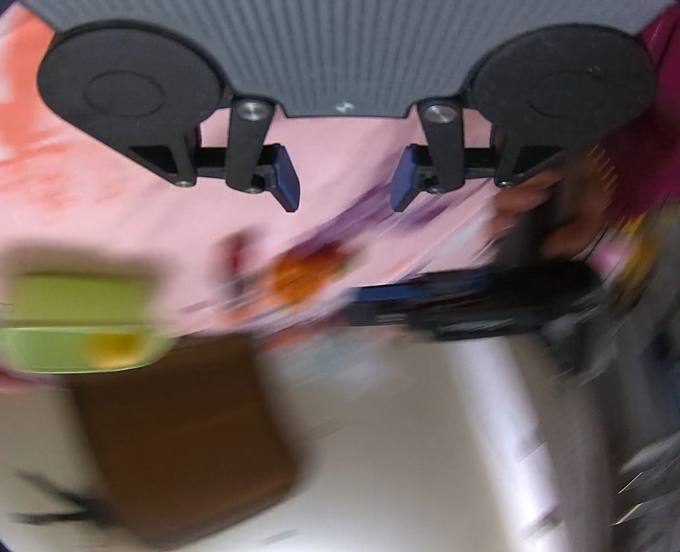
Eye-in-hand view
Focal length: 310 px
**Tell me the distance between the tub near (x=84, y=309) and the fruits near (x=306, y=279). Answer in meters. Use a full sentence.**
In the real scene, the tub near (x=84, y=309) and the fruits near (x=306, y=279) are separated by 0.227 m, point to point.

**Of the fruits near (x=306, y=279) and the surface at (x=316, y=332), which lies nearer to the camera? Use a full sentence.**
From the camera's viewpoint, the closer of the fruits near (x=306, y=279) and the surface at (x=316, y=332) is the fruits near (x=306, y=279).

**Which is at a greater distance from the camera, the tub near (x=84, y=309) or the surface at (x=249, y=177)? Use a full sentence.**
Between the tub near (x=84, y=309) and the surface at (x=249, y=177), the greater distance from the camera belongs to the tub near (x=84, y=309).

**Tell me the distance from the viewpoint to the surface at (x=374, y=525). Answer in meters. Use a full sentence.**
The distance from the camera to the surface at (x=374, y=525) is 0.532 m.

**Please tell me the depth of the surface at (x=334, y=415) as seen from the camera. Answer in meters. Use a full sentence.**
The surface at (x=334, y=415) sits 0.627 m from the camera.

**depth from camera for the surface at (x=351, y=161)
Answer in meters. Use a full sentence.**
The picture puts the surface at (x=351, y=161) at a depth of 0.224 m.

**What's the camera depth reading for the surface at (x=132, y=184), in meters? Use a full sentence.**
From the viewpoint of this photo, the surface at (x=132, y=184) is 0.157 m away.

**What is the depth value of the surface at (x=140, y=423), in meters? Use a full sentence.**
From the viewpoint of this photo, the surface at (x=140, y=423) is 0.383 m away.

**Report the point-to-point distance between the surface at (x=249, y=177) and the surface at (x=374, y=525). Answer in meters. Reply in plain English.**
Straight-line distance, the surface at (x=249, y=177) to the surface at (x=374, y=525): 0.722 m.

